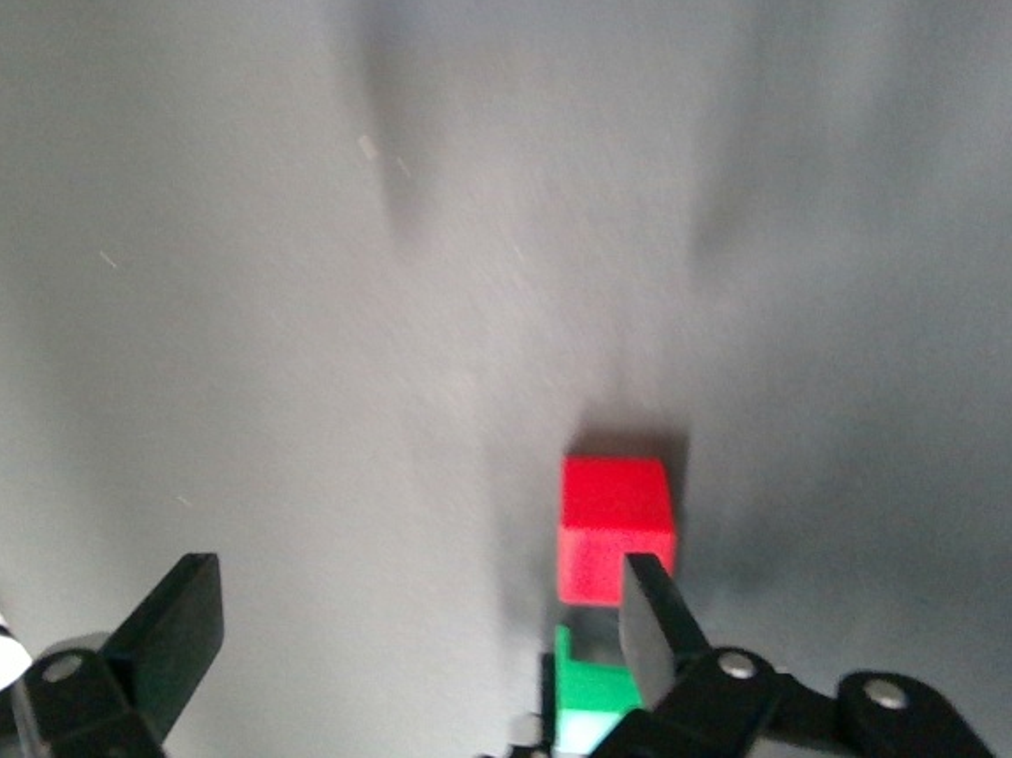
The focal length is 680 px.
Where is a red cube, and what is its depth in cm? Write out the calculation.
Position in the image: (614, 497)
Edges: (615, 606), (619, 459)
Size in pixels = sqrt((619 - 615)**2 + (606 - 459)**2) = 147 px
True size ~ 4.6 cm
Depth = focal length * true size / size in pixels = 680 * 4.6 / 147 = 21.3 cm
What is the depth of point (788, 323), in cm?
20.0
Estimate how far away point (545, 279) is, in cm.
20.8
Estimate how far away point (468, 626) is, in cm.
29.2
